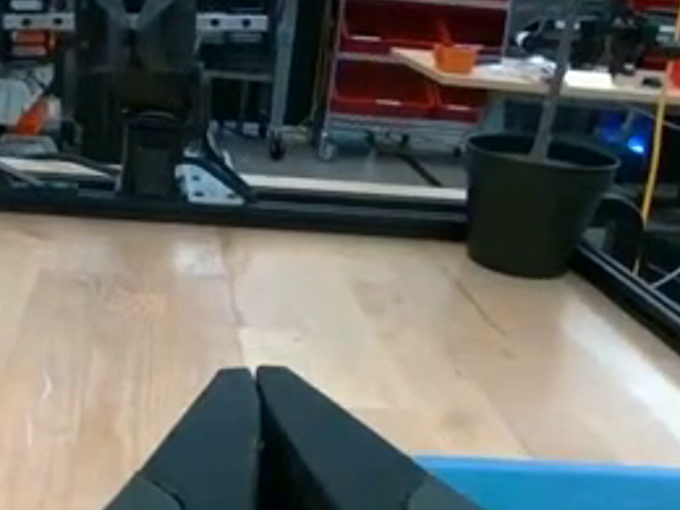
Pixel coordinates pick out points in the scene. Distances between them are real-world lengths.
**Question:** I want to know how far the spot at (43, 231) is from the spot at (676, 239).
**Answer:** Just about 321.1cm.

**Question:** The spot at (150, 111) — depth?
**Answer:** Its depth is about 71.8cm.

**Question:** Between the spot at (615, 85) and the spot at (566, 189), what's closest to the camera?
**Answer:** The spot at (566, 189) is closer to the camera.

